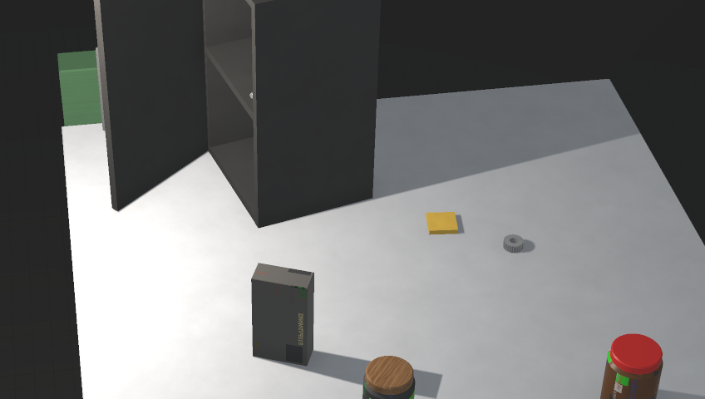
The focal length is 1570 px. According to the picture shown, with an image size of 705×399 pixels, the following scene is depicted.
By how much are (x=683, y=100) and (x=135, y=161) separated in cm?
231.8

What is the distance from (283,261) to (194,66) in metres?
0.383

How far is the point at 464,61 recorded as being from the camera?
185.70 inches

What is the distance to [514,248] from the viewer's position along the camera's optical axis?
8.728ft

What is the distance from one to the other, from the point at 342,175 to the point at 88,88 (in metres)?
1.072

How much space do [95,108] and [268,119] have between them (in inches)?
45.27

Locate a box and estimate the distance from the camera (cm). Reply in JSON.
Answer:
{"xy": [283, 313], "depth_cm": 238.0}

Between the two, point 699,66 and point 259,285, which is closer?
point 259,285

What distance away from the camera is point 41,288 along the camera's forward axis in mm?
3863

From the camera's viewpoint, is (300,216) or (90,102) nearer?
(300,216)

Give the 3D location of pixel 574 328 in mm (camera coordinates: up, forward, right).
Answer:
(-207, 2519, 356)

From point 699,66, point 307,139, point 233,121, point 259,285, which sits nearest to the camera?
point 259,285

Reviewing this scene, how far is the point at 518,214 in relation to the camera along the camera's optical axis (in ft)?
9.014

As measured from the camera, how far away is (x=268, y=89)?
8.316 ft

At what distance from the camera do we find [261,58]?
249.3 centimetres

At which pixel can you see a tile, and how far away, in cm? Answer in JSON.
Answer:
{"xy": [441, 223], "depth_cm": 271.0}

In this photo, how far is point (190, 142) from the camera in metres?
2.815

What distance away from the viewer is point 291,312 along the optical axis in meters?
2.374

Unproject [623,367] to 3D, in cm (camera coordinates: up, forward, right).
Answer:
(-24.6, 230.2, 39.7)
